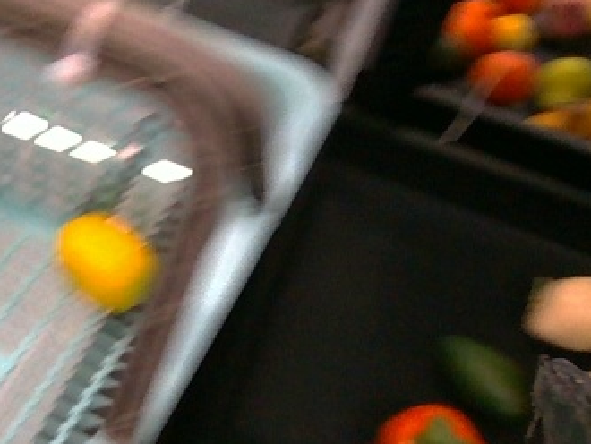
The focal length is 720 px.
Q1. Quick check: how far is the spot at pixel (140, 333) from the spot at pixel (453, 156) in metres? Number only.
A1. 0.695

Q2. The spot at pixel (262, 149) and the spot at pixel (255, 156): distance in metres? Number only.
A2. 0.003

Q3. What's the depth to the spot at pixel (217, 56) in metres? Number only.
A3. 0.186

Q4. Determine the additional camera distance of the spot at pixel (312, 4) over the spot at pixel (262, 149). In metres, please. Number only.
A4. 0.658

